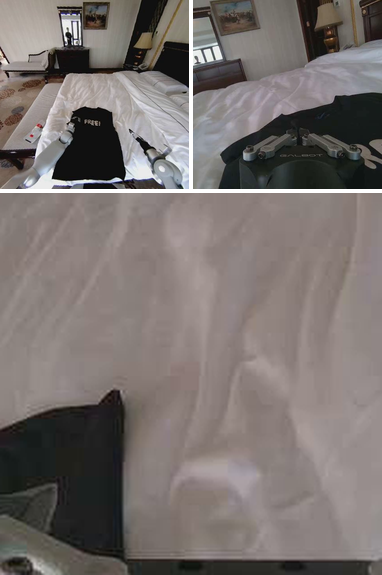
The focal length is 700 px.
### What distance is the T-shirt at (11, 460) from the camera at?
In camera coordinates, the T-shirt at (11, 460) has a depth of 59.3 cm.

### What distance is the spot at (301, 400) from the camera at?
The spot at (301, 400) sits 44.3 cm from the camera.

### Camera distance of the spot at (354, 367)?
The depth of the spot at (354, 367) is 42.8 cm.

